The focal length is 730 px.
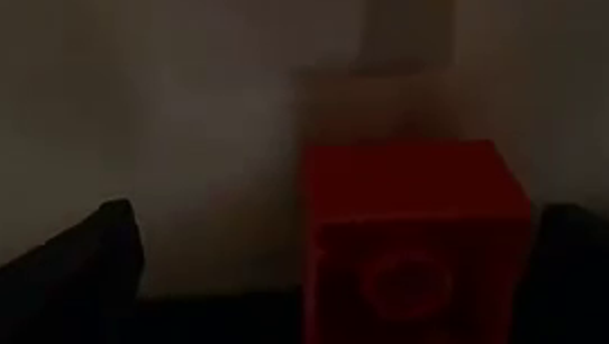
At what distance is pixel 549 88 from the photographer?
0.122 metres

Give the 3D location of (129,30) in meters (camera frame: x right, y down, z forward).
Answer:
(-0.027, -0.022, 0.111)

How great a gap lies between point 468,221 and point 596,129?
0.119 ft

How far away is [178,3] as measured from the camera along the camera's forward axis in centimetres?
10.9

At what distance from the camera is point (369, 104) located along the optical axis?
0.397ft

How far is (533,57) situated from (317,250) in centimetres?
4.8

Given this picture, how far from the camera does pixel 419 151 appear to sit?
0.122m

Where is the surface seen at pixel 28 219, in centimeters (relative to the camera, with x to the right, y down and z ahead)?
(-4.9, 0.8, 12.9)

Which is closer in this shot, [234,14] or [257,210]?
[234,14]

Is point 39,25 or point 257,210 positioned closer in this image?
point 39,25

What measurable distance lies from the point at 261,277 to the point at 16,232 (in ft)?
0.149

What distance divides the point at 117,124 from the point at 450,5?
0.057 m

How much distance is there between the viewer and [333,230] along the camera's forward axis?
4.23 inches

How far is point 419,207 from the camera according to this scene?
108 millimetres

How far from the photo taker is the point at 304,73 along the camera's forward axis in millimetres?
117

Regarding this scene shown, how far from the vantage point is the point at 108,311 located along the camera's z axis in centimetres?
9.1

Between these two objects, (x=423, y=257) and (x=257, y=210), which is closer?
(x=423, y=257)

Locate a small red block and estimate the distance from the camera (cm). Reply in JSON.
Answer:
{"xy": [416, 252], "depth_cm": 10.9}
